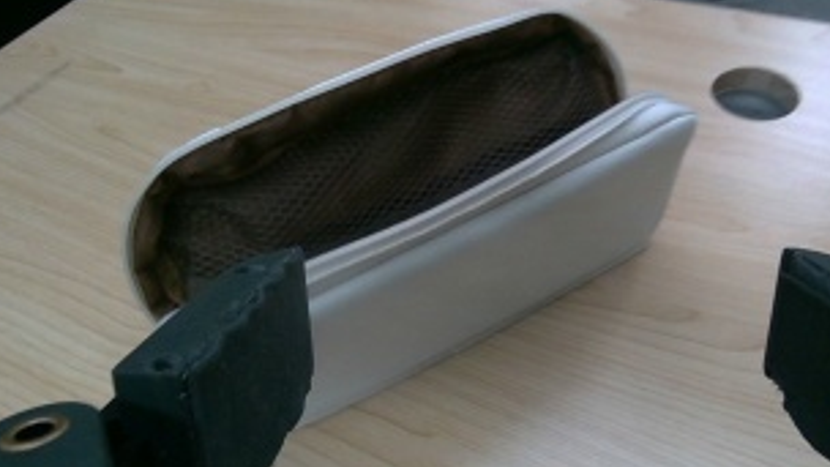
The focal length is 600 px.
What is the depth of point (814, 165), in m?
0.31
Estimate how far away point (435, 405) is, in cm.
25.3
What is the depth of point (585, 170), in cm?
21.9
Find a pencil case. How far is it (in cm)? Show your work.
Location: (460, 173)
Opposite edges: (349, 74), (481, 338)
Span in pixels = √((481 - 349)² + (338 - 74)²) = 295 px
Real span ≈ 12.3 cm
Distance = focal length · real span / span in pixels = 600 · 12.3 / 295 = 25.0 cm
